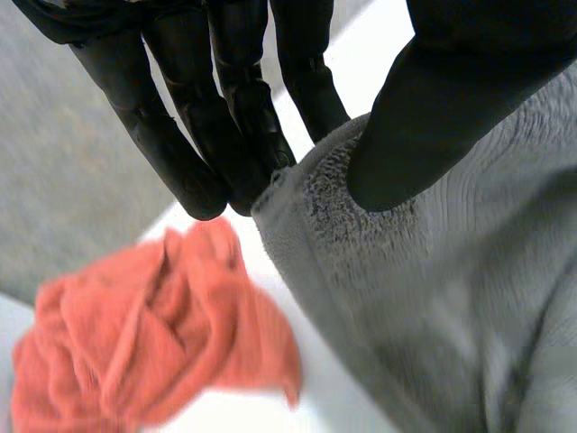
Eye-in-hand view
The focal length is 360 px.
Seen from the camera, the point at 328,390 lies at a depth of 0.284 m.
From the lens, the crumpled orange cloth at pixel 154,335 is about 0.359 m away.
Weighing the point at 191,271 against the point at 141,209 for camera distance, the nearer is the point at 191,271.
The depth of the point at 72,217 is 0.611 m.
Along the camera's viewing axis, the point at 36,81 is 0.508 m out.
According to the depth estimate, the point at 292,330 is 0.333 m from the camera.
